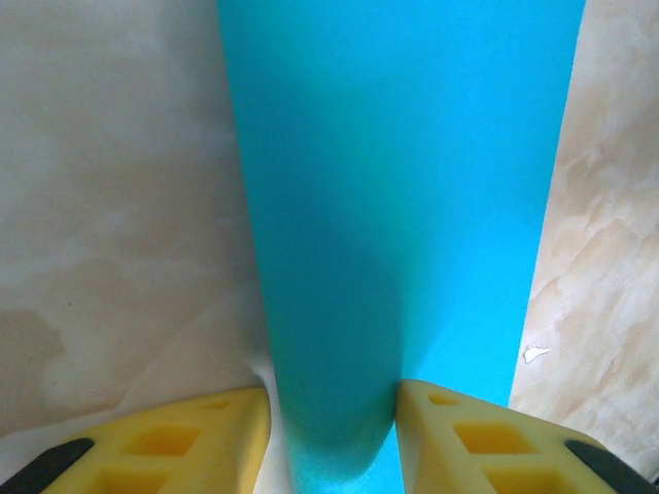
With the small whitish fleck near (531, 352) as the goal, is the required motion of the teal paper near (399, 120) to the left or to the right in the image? Right
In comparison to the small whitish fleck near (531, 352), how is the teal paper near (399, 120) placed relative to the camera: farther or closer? Closer
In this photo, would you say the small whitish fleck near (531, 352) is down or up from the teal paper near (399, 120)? Down
